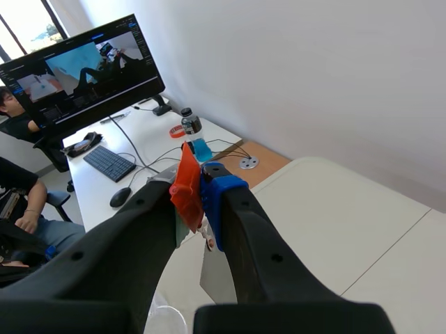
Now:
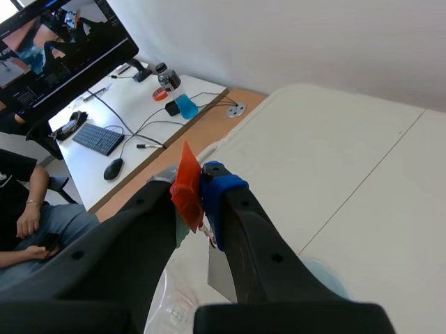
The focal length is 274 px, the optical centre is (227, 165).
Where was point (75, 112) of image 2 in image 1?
[91, 132]
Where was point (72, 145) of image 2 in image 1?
[81, 164]
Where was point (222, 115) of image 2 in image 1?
[234, 165]
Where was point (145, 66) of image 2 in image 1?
[166, 102]
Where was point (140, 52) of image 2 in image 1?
[165, 90]
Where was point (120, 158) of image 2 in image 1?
[129, 187]
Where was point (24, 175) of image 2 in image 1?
[28, 185]
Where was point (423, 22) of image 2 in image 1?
[432, 129]
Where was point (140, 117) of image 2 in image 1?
[154, 151]
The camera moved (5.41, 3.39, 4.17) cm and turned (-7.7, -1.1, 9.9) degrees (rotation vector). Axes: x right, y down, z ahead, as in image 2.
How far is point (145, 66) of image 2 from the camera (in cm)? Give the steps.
Same point in image 1: (166, 102)
Lens distortion: small
Without the rotation = (166, 102) rotated by (7.7, 1.1, -9.9) degrees = (156, 74)
Disparity in x = 156 - 145 = 11 px
Pixels from centre = 156 - 227 = -71 px
Depth = (focal length * move right - pixels from centre * move ahead) / disparity = (274 * 5.41 - (-71) * 4.17) / 11 = (1482.34 - (-296.07)) / 11 = 1778.41 / 11 = 161.7 cm
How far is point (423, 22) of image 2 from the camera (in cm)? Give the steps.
Same point in image 1: (432, 129)
Lens distortion: too large to triangulate
Estimated depth ~ 44.7 cm
